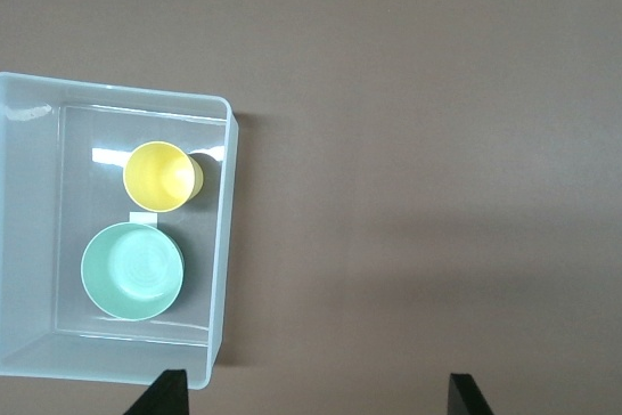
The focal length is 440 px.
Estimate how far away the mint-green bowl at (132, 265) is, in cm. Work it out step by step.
Actual size: about 12.4 cm
Opposite edges: (132, 222), (132, 319)
Apparent size = 319 - 222 = 97 px
Depth = focal length * actual size / apparent size = 440 * 12.4 / 97 = 56.2 cm
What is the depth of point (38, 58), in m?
0.540
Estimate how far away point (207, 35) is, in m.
0.550
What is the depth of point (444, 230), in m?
0.593
